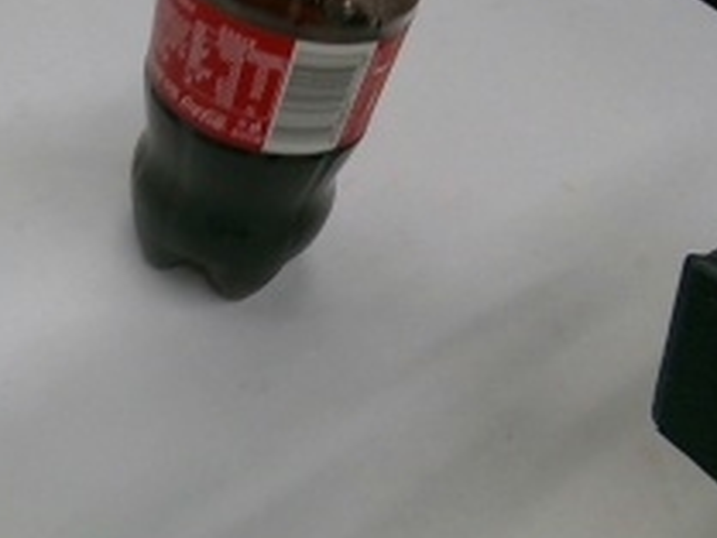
Give the depth of the bottle at x=265, y=87 relative to the camera. Use inches. Answer: 6.6
how far past pixel x=228, y=502 is pixel x=540, y=498, depth-wise
Use inches. Answer: 1.4
what's the gap in depth from pixel x=365, y=59 to pixel x=176, y=351
Use inches. Answer: 1.6
What's nearer the camera in this picture, pixel x=149, y=454 or pixel x=687, y=337? Answer: pixel x=687, y=337
need distance pixel x=228, y=502 to pixel x=176, y=351
Use inches. Answer: 1.9
I want to know how far pixel x=540, y=498 is from the bottle at x=265, y=87. Use inches. Answer: 5.6
How far apart, point to point, are pixel x=365, y=59 and pixel x=687, y=337? Use inches. Answer: 4.0
Camera-to-pixel x=622, y=56 range? Use inches. Answer: 16.6
